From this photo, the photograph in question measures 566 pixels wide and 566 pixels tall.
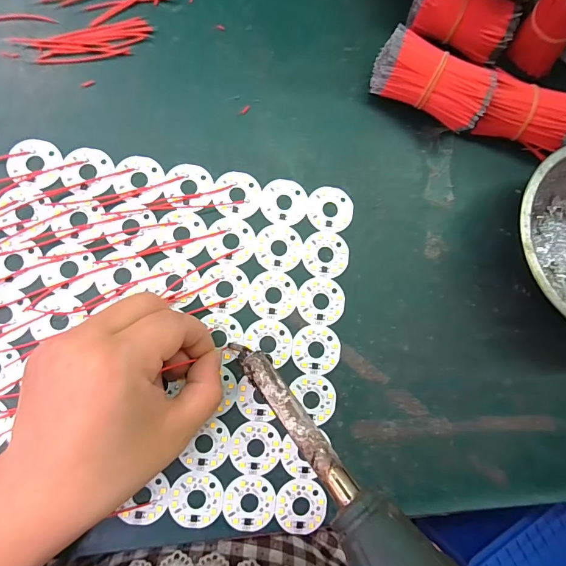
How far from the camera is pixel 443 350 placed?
0.25m

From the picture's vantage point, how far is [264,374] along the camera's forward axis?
198mm

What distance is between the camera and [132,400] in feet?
0.53

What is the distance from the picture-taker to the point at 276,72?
264 millimetres

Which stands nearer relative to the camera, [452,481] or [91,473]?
[91,473]

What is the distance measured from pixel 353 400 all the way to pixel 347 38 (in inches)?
9.88

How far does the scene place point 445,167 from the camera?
0.27 meters

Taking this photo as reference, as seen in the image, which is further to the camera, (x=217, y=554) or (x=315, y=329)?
(x=217, y=554)

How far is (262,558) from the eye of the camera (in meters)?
0.28

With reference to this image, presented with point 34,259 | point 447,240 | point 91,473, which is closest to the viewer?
point 91,473

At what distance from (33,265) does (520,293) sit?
31.5cm

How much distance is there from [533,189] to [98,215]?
0.27 metres

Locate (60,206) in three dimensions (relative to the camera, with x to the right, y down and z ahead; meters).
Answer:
(-0.135, -0.046, 0.231)

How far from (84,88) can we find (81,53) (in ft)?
0.08

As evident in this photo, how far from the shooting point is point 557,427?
0.844 feet

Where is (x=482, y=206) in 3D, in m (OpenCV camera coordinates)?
(0.141, -0.054, 0.270)

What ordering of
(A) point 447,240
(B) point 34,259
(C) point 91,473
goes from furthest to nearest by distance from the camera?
(A) point 447,240 → (B) point 34,259 → (C) point 91,473

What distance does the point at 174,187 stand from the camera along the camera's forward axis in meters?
0.24

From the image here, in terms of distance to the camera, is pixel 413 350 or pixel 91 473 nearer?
pixel 91 473

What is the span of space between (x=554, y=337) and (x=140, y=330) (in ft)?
0.89

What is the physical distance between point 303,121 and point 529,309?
0.665 feet

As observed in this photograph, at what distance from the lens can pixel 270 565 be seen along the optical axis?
273 mm

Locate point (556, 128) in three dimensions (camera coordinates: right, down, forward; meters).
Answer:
(0.181, -0.102, 0.255)
